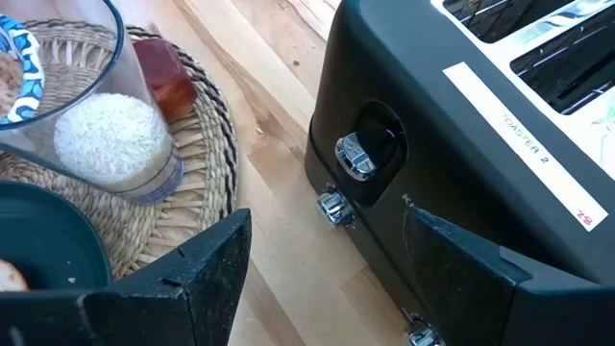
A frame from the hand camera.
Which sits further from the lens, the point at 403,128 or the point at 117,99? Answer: point at 117,99
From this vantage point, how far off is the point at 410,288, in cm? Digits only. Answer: 18.1
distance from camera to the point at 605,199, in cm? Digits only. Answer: 10.1
